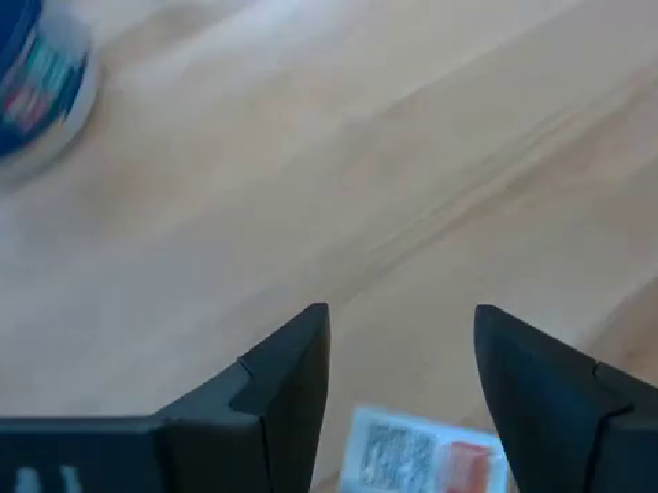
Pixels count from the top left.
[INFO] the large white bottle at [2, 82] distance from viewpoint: 7 in
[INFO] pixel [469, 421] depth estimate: 7 in
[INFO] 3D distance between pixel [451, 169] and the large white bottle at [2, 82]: 7 in
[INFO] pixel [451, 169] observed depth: 8 in
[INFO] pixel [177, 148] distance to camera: 8 in
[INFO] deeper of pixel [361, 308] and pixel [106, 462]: Pixel [361, 308]
